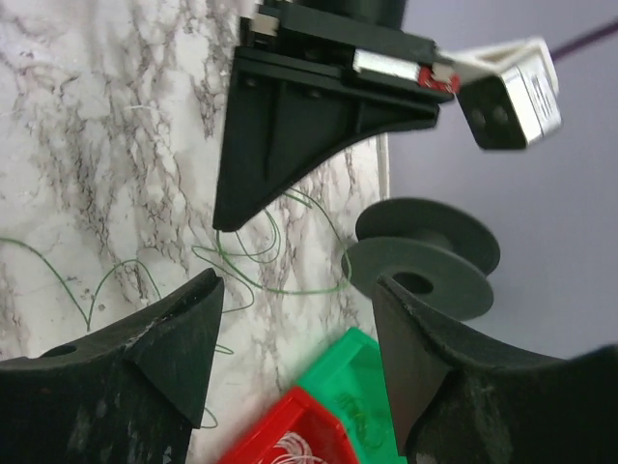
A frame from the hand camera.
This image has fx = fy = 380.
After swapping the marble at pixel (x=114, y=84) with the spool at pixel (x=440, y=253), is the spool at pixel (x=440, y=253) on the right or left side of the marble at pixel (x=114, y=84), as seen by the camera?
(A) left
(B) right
A
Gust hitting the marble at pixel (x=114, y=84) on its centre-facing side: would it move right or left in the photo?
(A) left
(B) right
A
